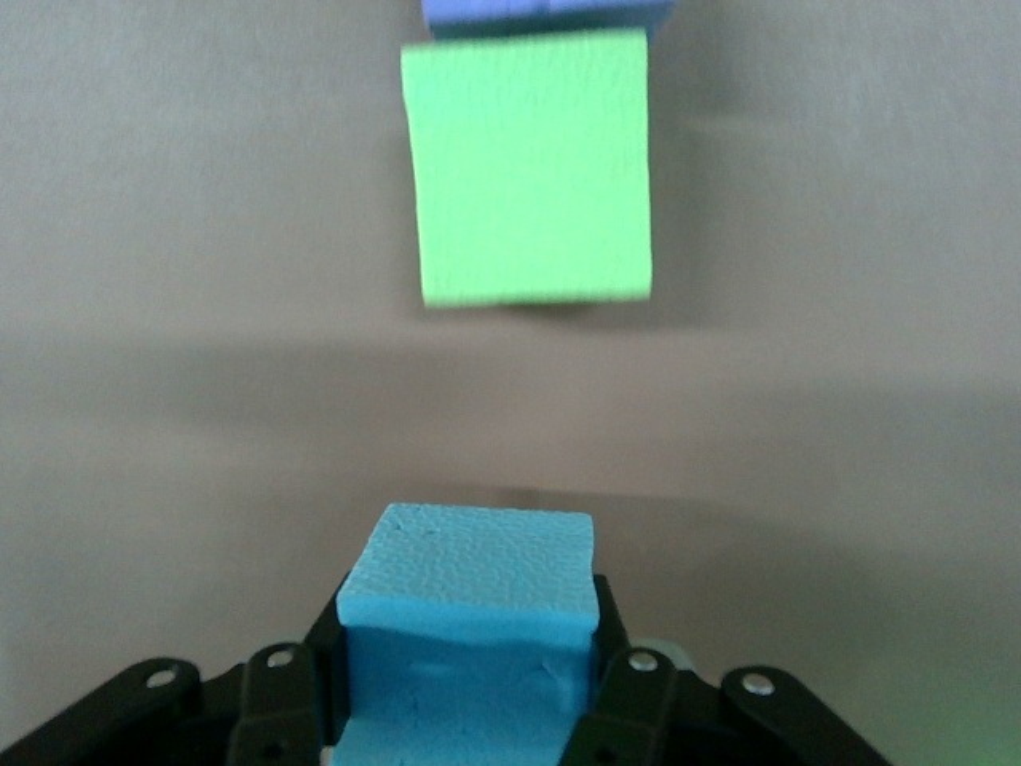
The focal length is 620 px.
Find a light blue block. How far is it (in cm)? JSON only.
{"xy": [469, 607], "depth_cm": 12.2}
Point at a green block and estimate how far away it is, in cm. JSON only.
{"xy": [530, 126], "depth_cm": 14.3}
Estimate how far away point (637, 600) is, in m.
0.235
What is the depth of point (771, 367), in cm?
21.2
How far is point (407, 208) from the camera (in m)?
0.205
